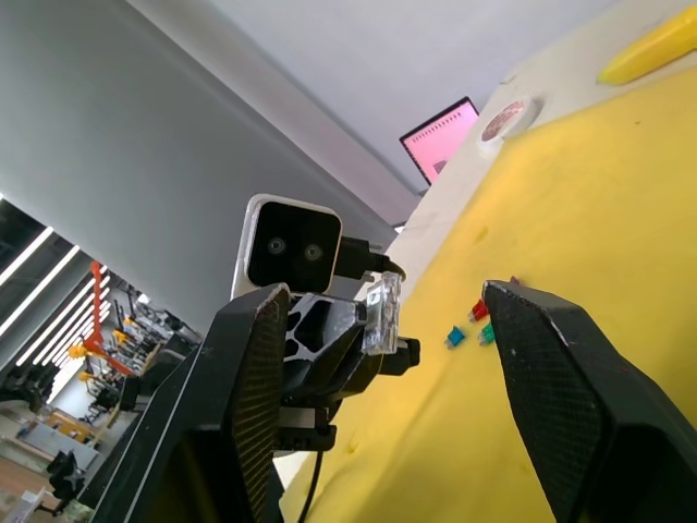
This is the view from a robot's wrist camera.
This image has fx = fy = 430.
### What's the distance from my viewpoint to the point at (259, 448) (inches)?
2.8 in.

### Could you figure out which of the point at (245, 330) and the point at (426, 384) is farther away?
The point at (426, 384).

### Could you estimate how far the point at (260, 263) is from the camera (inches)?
8.2 in.

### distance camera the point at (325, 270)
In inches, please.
8.5 in.

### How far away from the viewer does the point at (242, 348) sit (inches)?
2.7 in.

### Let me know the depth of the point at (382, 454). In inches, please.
14.4 in.

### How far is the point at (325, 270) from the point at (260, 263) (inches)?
1.2 in.

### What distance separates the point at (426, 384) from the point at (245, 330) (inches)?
13.1 in.

